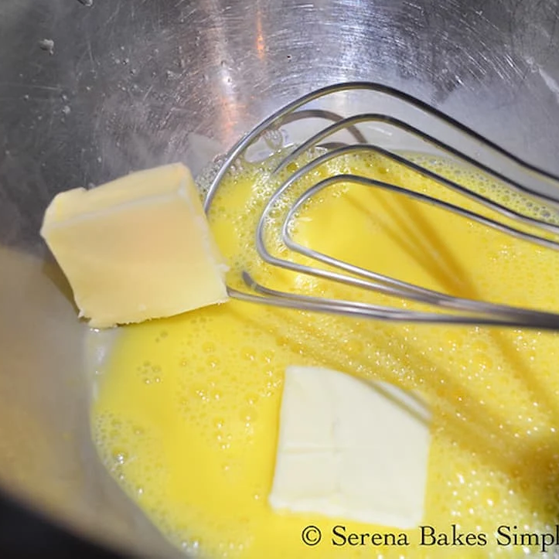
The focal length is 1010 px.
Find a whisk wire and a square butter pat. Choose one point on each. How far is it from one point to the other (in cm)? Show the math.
Whisk wire: pixel (449, 309), depth ~ 22.4 cm
Square butter pat: pixel (137, 247), depth ~ 22.1 cm
Gap across the image ~ 7.0 cm
Depth gap = 22.4 - 22.1 = 0.3 cm
Straight-line distance = sqrt(gap across the image**2 + depth gap**2) = sqrt(7.0**2 + 0.3**2) = 7.0 cm
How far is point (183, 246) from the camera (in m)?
0.221
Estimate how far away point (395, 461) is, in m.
0.217
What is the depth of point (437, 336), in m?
0.242
